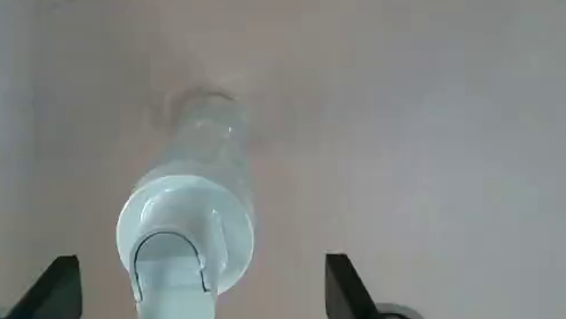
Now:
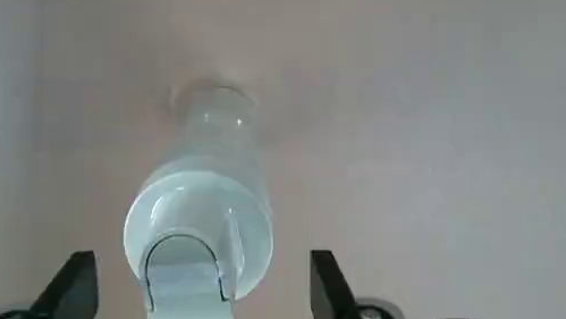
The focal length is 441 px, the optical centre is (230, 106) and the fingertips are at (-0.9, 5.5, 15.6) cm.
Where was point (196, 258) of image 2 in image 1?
[180, 253]
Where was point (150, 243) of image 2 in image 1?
[138, 240]
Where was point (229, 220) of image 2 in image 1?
[212, 219]
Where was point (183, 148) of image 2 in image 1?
[173, 153]
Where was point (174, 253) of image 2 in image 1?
[159, 248]
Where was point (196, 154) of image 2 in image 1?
[184, 159]
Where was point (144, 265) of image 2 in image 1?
[133, 259]
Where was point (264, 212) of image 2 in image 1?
[244, 212]
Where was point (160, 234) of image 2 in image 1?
[147, 231]
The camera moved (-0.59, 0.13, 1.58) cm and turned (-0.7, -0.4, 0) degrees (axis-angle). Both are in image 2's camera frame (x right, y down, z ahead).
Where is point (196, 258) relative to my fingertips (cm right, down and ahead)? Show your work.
Same point in image 1: (180, 253)
Lens distortion: small
With the camera's turn undone = (180, 253) rotated by (0.7, 0.4, 0) degrees = (183, 247)
Disparity in x = 183 - 196 = -13 px
Pixels from centre = 183 - 230 = -47 px
Depth = (focal length · move right - pixels from centre · move ahead) / disparity = (441 · (-0.59) - (-47) · 1.58) / (-13) = (-260.19 - (-74.26)) / (-13) = -185.93 / (-13) = 14.3 cm
Right of the camera = (x - centre x) · depth / focal length = (196 - 230) · 14.3 / 441 = -1.1 cm
Down from the camera = (y - centre y) · depth / focal length = (258 - 106) · 14.3 / 441 = 4.9 cm
From the fingertips = (right, down, depth) - fingertips = (-1.1, 4.9, 14.3) - (-0.9, 5.5, 15.6) = (-0.2, -0.6, -1.3) cm
Between the fingers? yes
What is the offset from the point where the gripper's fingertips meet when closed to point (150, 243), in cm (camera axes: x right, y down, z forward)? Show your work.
Same point in image 1: (138, 240)
Lens distortion: small
With the camera's turn undone = (138, 240) rotated by (0.7, 0.4, 0) degrees = (142, 234)
Disparity in y = 234 - 243 = -9 px, too small to triangulate
Depth by eye ≈ 14.2 cm
Right of the camera = (x - centre x) · depth / focal length = (150 - 230) · 14.2 / 441 = -2.6 cm
Down from the camera = (y - centre y) · depth / focal length = (243 - 106) · 14.2 / 441 = 4.4 cm
From the fingertips = (right, down, depth) - fingertips = (-2.6, 4.4, 14.2) - (-0.9, 5.5, 15.6) = (-1.7, -1.1, -1.4) cm
Between the fingers? maybe
